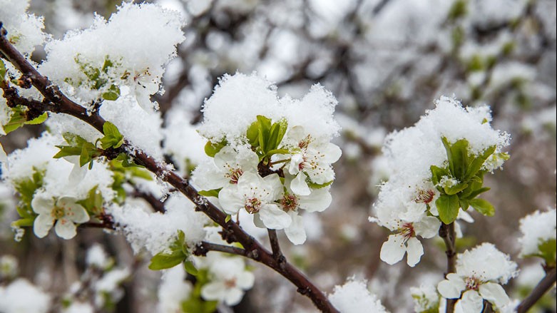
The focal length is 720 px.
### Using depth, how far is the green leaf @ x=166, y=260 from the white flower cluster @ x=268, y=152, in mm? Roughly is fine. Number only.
63

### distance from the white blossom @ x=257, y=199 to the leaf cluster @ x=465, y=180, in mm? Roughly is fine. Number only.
76

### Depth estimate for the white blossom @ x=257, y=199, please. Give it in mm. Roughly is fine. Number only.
246

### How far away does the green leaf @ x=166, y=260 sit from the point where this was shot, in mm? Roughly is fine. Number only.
275

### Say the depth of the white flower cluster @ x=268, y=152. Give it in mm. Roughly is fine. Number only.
248

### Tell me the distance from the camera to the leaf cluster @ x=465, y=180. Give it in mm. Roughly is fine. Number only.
258

